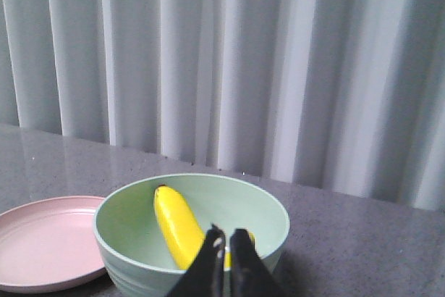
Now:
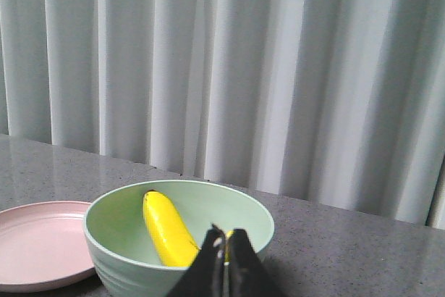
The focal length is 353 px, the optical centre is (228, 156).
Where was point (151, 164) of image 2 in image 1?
[162, 153]
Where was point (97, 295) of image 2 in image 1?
[110, 294]
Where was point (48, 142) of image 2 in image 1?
[59, 133]
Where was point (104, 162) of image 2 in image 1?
[115, 153]
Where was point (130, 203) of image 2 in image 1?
[140, 199]
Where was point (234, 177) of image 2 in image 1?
[247, 166]
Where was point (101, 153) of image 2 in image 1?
[112, 144]
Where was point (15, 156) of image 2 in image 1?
[27, 149]
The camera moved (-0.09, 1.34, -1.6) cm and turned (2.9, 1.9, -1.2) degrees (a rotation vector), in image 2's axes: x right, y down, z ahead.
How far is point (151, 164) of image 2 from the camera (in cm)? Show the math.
Match in image 1: (162, 153)
Lens distortion: small
Corrected for the turn = (162, 153) rotated by (-2.9, -1.9, 1.2) degrees = (150, 169)
Parallax in y = 169 - 164 = 5 px, too small to triangulate
Depth ~ 82.3 cm
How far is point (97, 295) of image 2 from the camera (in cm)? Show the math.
Match in image 1: (110, 294)
Lens distortion: small
Corrected for the turn = (110, 294) rotated by (-2.9, -1.9, 1.2) degrees = (91, 314)
Parallax in y = 314 - 295 = 19 px
Pixels from centre = 314 - 156 = 158 px
Depth = (focal length * move down - pixels from centre * move ahead) / parallax = (353 * 1.34 - 158 * (-1.6)) / 19 = (473.02 - (-252.8)) / 19 = 725.82 / 19 = 38.2 cm
